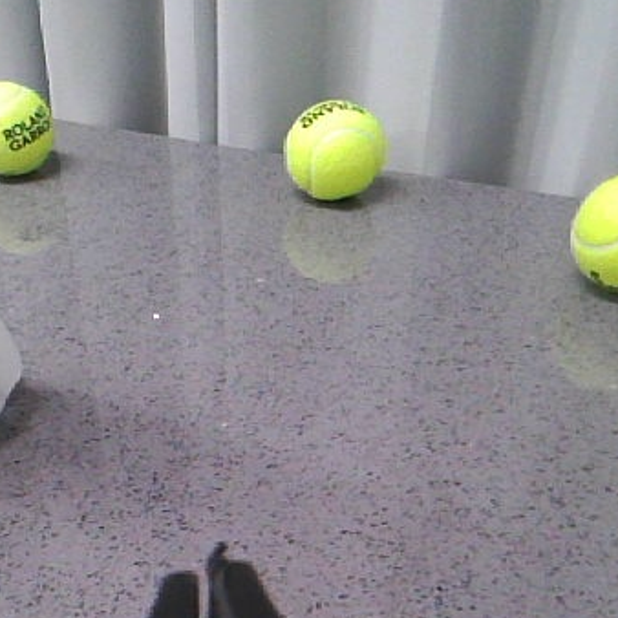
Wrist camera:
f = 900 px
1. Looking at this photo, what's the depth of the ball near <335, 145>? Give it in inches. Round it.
Roughly 24 in.
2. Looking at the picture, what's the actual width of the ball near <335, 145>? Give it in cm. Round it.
7 cm
